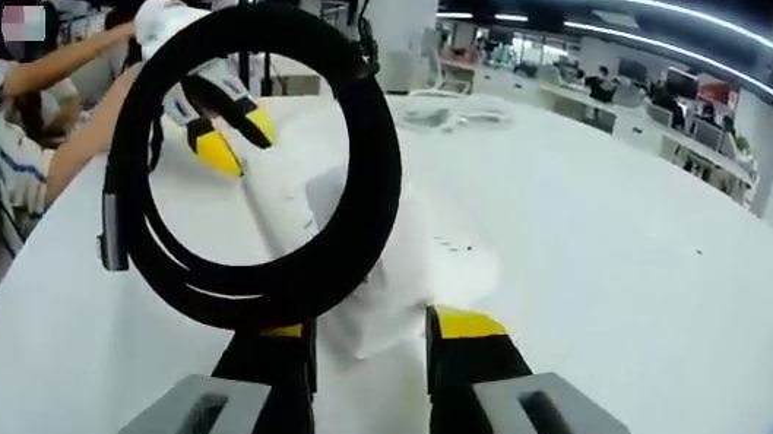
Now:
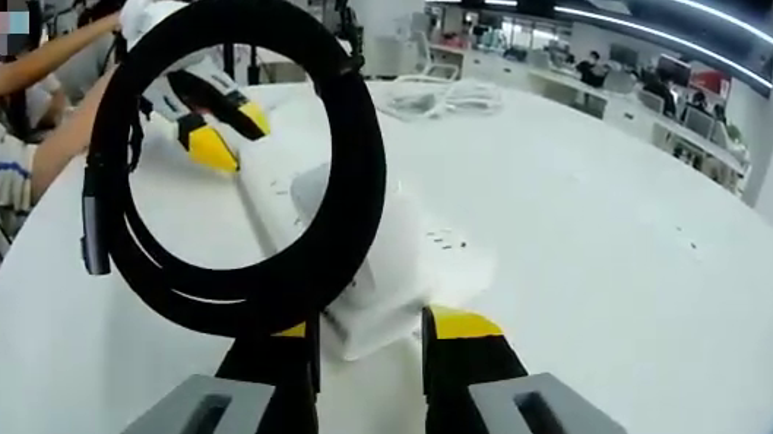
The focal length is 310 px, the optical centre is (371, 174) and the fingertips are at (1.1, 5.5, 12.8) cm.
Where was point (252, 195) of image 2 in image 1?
[259, 200]
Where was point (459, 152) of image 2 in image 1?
[471, 164]
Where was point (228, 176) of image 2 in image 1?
[236, 181]
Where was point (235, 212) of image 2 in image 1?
[245, 215]
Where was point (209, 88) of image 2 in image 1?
[221, 94]
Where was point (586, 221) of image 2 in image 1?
[593, 229]
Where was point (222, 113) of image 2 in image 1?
[233, 118]
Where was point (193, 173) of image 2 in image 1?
[203, 177]
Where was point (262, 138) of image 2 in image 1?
[269, 147]
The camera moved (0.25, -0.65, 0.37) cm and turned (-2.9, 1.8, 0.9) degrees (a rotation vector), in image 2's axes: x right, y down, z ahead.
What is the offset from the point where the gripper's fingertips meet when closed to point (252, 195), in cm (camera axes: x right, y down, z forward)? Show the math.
Same point in image 1: (259, 200)
Lens distortion: too large to triangulate
Depth ≈ 22.8 cm
Right of the camera ≈ -9.3 cm
Down from the camera ≈ 1.6 cm
Offset = (right, down, depth) - fingertips = (-9.3, 1.6, 22.8) - (1.1, 5.5, 12.8) = (-10.4, -3.9, 10.0) cm
Is that point where the fingertips would close? no
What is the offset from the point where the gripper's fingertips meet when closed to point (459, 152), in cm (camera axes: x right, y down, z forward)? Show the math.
Same point in image 1: (471, 164)
Lens distortion: small
Without the rotation = (471, 164) rotated by (2.9, -1.8, -0.9) degrees = (460, 147)
Disparity in y = 147 - 152 = -5 px, too small to triangulate
Depth ≈ 36.2 cm
Right of the camera ≈ 10.6 cm
Down from the camera ≈ -2.6 cm
Offset = (right, down, depth) - fingertips = (10.6, -2.6, 36.2) - (1.1, 5.5, 12.8) = (9.5, -8.1, 23.4) cm
Is that point where the fingertips would close? no
